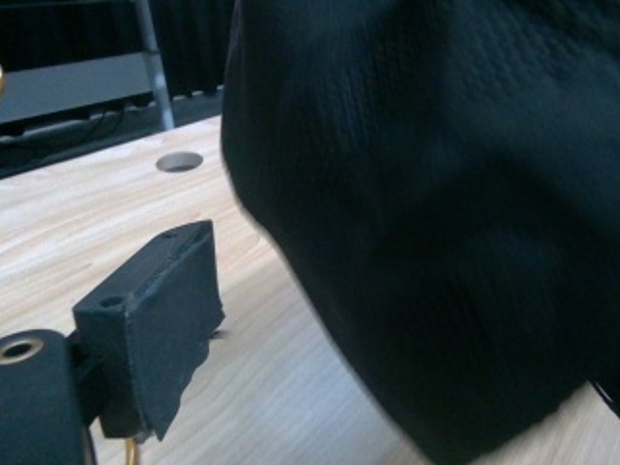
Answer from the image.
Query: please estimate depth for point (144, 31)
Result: 62.0 in
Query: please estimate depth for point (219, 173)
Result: 17.9 in
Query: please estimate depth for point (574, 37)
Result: 2.6 in
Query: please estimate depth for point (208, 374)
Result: 10.0 in
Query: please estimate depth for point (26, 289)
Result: 12.4 in
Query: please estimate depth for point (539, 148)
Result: 2.5 in
